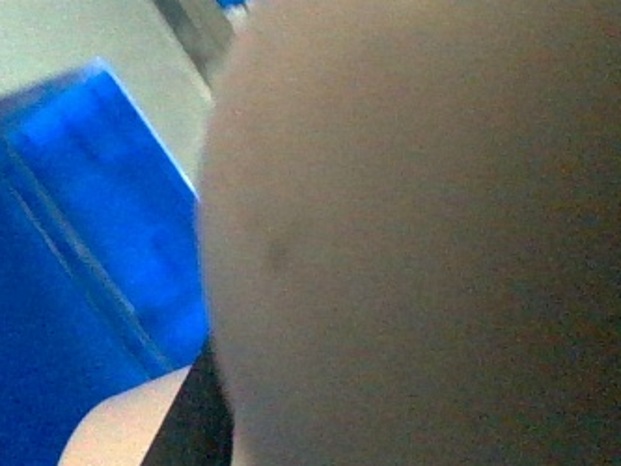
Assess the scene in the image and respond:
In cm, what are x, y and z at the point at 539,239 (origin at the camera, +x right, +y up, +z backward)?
(1.6, 0.0, -5.6)

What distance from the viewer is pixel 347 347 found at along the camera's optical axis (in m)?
0.06

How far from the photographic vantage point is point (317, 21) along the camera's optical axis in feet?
0.21

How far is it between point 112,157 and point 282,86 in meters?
0.80

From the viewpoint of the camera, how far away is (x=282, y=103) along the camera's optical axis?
0.07 meters

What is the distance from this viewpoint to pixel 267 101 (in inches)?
2.61

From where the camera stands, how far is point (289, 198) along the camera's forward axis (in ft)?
0.21

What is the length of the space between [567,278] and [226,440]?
38mm

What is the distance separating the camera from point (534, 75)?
56 mm

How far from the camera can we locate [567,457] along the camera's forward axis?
0.06 m

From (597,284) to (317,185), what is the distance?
0.073ft

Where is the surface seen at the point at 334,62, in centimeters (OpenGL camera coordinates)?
(0.2, 1.4, -6.2)

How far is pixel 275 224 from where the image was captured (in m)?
0.07

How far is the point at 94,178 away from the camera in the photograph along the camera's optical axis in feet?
2.61

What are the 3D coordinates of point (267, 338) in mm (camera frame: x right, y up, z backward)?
(-4, -9, -67)
